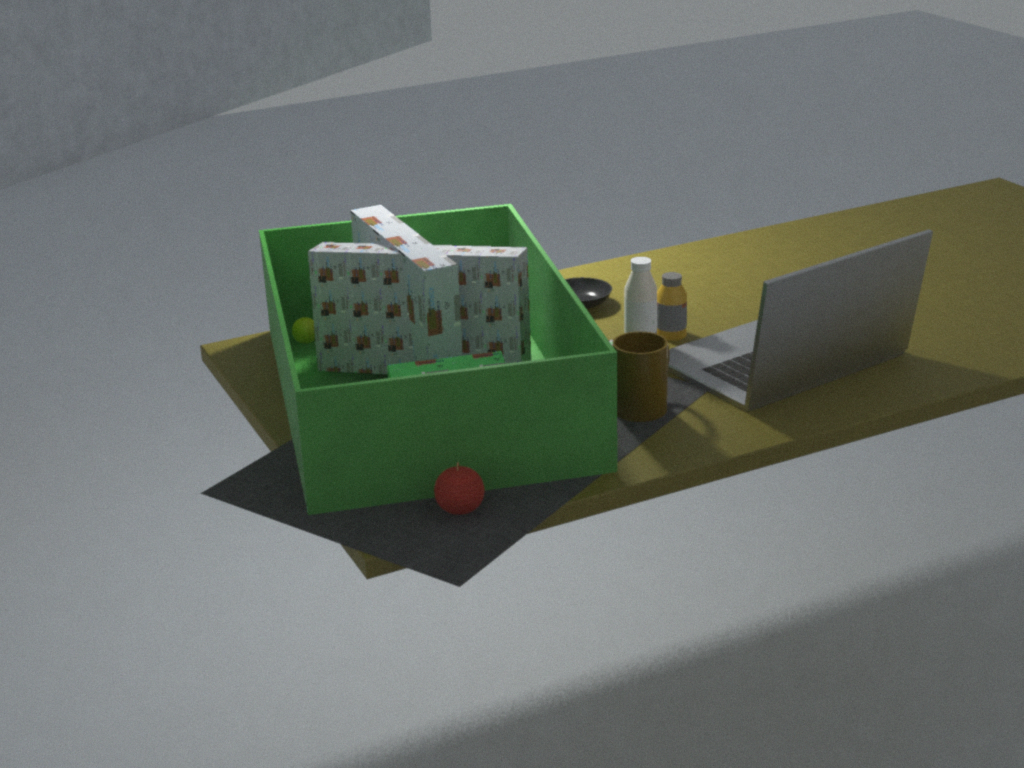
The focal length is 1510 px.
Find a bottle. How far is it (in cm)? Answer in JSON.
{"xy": [672, 307], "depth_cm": 230.9}
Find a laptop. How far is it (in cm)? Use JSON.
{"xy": [813, 327], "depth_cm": 209.6}
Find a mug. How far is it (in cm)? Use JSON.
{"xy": [641, 375], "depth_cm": 205.6}
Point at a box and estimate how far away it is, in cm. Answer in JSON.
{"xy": [380, 312], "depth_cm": 218.5}
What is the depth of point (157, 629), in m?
2.950
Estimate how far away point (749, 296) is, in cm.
248.4
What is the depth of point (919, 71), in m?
6.646
